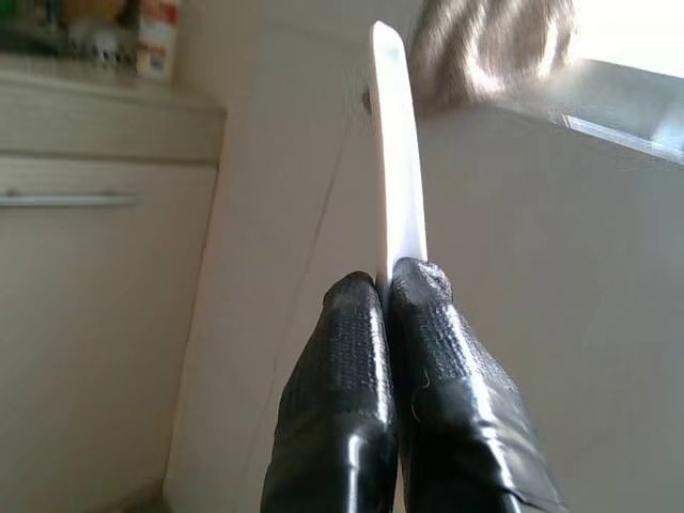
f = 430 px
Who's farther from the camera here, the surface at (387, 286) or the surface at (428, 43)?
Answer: The surface at (428, 43).
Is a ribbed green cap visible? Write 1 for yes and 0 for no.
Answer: 0
